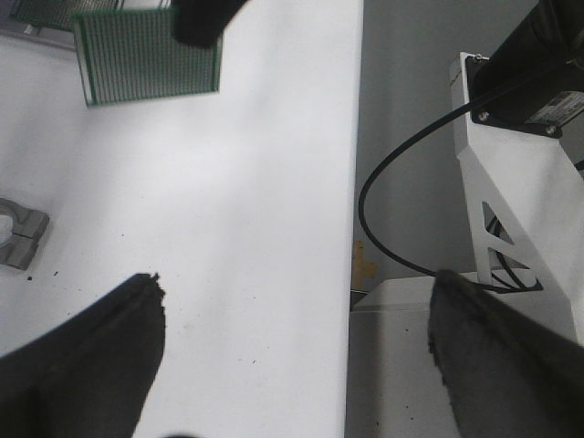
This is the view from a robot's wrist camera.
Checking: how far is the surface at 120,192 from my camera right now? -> 31.9 cm
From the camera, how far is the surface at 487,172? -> 41.2 cm
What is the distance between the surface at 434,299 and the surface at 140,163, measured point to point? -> 27.4 cm
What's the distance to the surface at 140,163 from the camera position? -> 33.2 cm
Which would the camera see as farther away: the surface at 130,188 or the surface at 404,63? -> The surface at 404,63
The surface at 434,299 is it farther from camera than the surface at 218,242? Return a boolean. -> False
